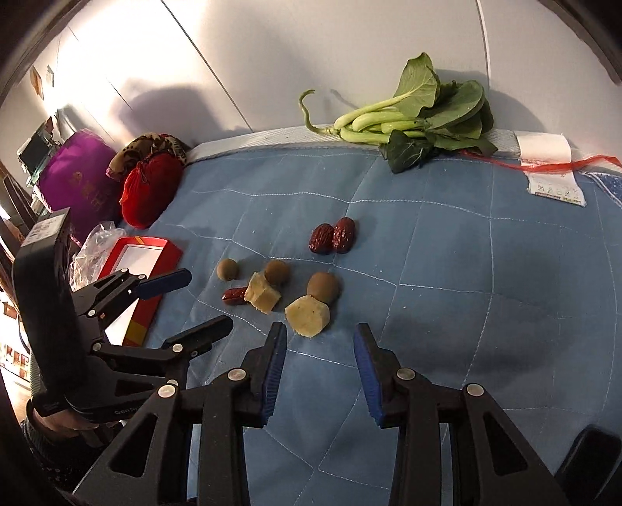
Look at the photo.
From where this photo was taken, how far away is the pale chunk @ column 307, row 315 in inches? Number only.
6.3
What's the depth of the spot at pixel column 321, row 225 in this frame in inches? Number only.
7.8
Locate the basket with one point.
no basket in view
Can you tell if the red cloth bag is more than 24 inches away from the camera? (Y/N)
N
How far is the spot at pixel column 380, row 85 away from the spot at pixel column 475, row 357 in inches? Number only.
11.4
